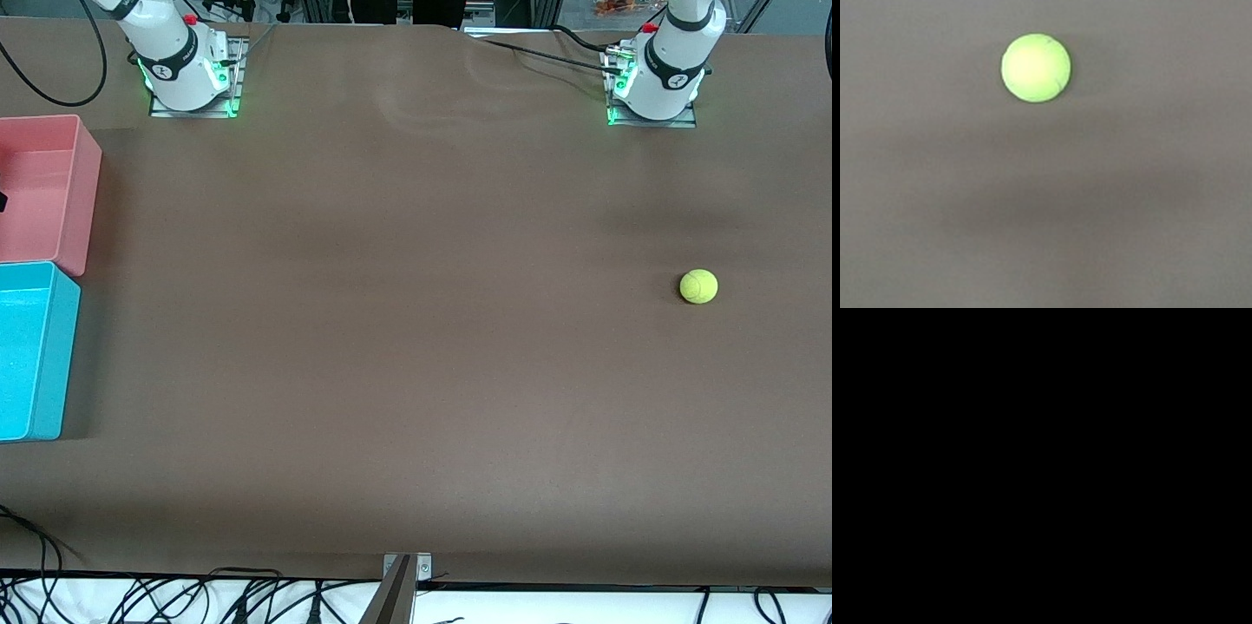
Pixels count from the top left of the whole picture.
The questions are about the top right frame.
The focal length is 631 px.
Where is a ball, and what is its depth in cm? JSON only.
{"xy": [1035, 68], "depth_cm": 59.0}
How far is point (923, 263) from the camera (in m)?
0.673
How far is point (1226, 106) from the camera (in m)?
0.640
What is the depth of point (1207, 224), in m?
0.666
